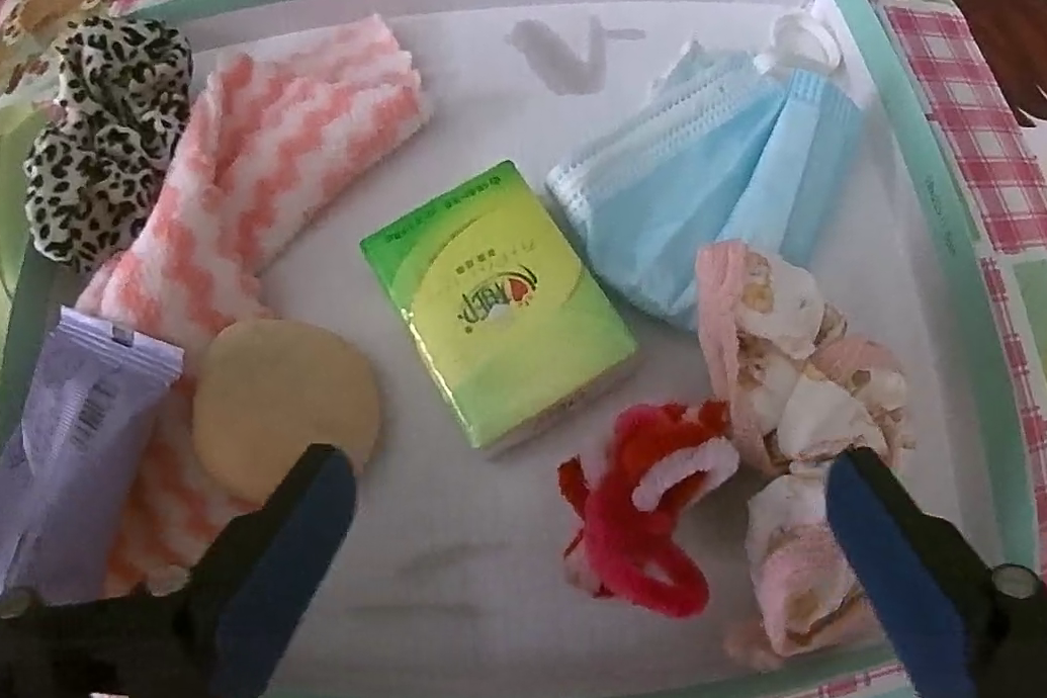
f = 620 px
**If you read the photo like a line of Hebrew text, does the pink zigzag cloth at (271, 159) come after or before the middle? Return JSON.**
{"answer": "after"}

**Suppose the picture is mirrored top-to-bottom. Is the green tissue pack then to the left or right of the leopard scrunchie at (104, 139)? Return JSON.**
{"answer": "right"}

**Rejecting the object shown higher in the frame, which of the green tissue pack or the red scrunchie at (645, 508) would be chosen? Return JSON.**
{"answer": "the red scrunchie"}

**If the image is revealed gradually from the bottom up, which of the green tissue pack or the leopard scrunchie at (104, 139) appears last? Return JSON.**
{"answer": "the leopard scrunchie"}

